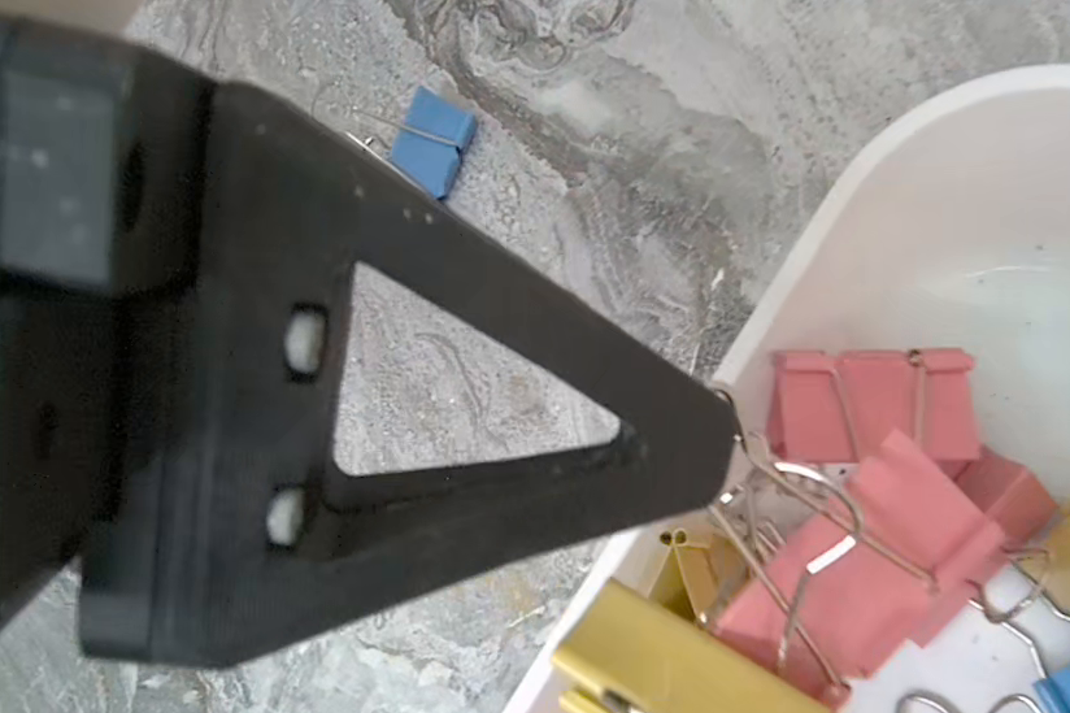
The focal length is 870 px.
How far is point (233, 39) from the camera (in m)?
0.444
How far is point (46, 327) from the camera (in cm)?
7.7
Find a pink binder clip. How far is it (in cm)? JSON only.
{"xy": [847, 399], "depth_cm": 22.1}
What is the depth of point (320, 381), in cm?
9.9
